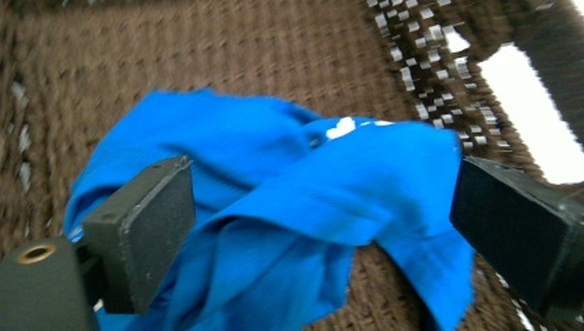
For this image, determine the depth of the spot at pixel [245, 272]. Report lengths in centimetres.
12.1cm
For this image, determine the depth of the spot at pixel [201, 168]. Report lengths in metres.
0.129m
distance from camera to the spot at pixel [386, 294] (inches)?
7.1in
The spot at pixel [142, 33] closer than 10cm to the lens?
no
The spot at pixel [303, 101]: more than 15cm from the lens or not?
yes
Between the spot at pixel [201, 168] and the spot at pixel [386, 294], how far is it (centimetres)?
13.3cm
